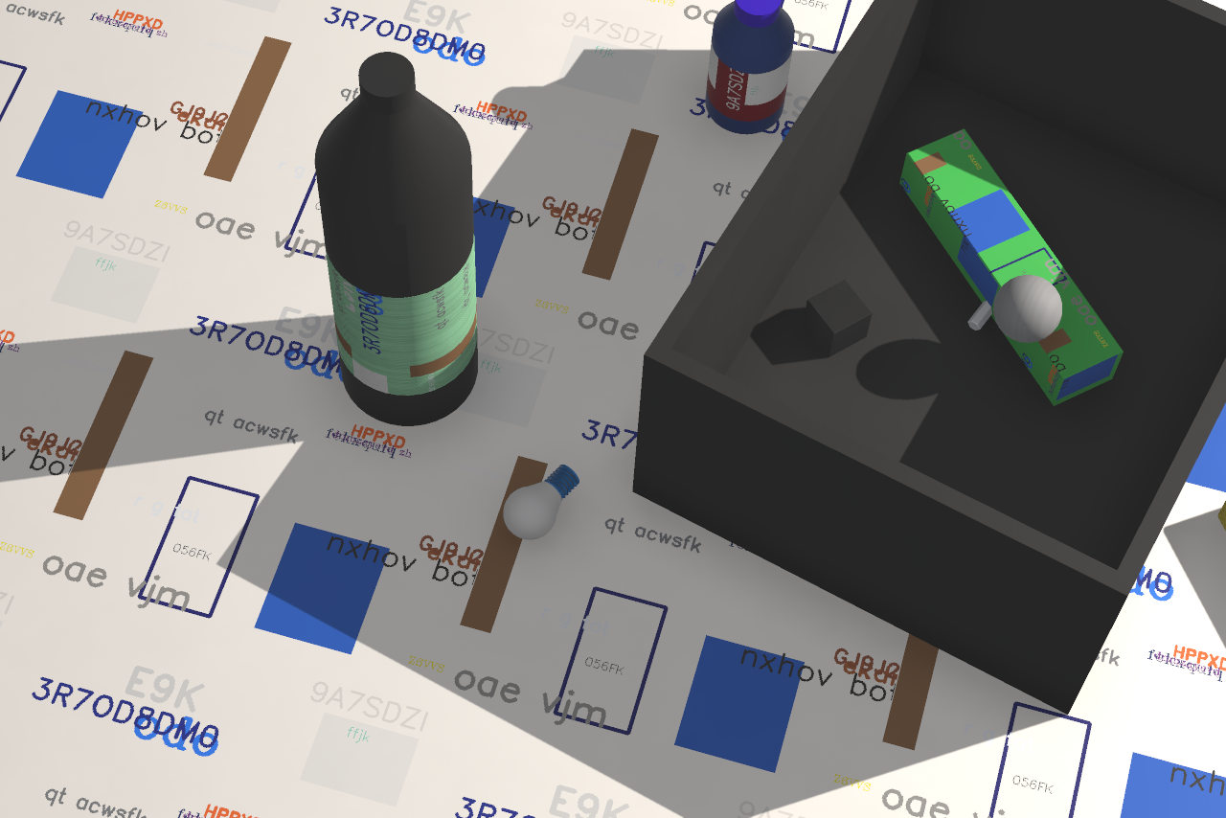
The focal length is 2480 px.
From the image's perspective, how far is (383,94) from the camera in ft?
4.33

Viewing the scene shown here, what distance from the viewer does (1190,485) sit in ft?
5.16

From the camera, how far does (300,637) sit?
150.3 centimetres

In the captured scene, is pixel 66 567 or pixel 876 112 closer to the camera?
pixel 66 567

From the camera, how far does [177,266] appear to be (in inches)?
64.13

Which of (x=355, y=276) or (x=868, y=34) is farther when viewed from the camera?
(x=868, y=34)

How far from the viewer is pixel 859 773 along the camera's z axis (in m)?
1.47

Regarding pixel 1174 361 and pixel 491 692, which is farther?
pixel 1174 361

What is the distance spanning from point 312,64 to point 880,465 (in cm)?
55.6

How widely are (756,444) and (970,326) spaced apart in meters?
0.26

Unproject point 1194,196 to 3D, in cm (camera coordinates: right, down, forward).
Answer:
(39.3, -14.3, 167.8)

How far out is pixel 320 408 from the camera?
158.1cm

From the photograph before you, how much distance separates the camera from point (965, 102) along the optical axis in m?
1.71

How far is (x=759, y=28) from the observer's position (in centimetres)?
161.4

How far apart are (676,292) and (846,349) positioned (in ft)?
0.39

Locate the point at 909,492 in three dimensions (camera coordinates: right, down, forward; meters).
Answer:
(0.165, 0.047, 1.380)

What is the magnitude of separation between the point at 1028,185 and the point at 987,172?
0.174 feet

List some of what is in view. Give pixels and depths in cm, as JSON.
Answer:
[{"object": "ball", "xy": [1028, 308], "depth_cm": 154.2}]
